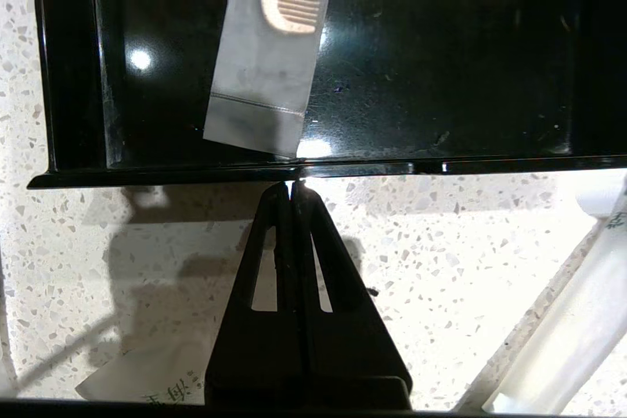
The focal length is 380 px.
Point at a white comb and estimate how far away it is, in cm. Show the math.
Location: (282, 16)
Endpoints: (265, 16), (318, 16)
Apparent size = 318 - 265 = 53 px
Real size ≈ 2.1 cm
Depth = focal length × real size / apparent size = 380 × 2.1 / 53 = 15.1 cm
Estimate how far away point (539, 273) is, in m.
0.177
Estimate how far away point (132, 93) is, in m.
0.160
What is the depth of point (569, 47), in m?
0.155
